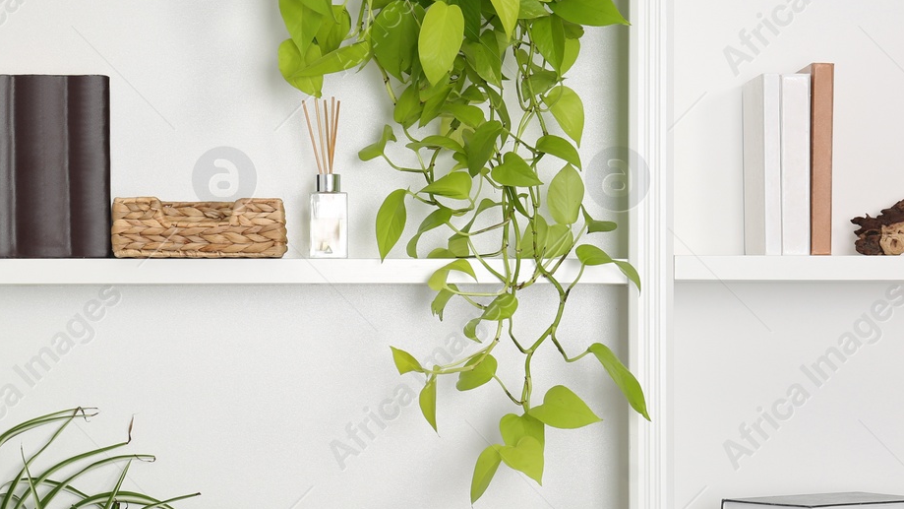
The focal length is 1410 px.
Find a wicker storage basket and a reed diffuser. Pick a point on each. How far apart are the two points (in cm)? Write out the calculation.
Wicker storage basket: pixel (198, 228), depth ≈ 163.8 cm
Reed diffuser: pixel (327, 184), depth ≈ 169.3 cm
Offset in the image plane ≈ 15.8 cm
Depth offset = 169.3 - 163.8 = 5.5 cm
Straight-line distance = sqrt(offset in the image plane^2 + depth offset^2) = sqrt(15.8^2 + 5.5^2) = 16.7 cm
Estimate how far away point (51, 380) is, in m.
1.768
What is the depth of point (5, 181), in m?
1.659
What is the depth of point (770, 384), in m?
1.834
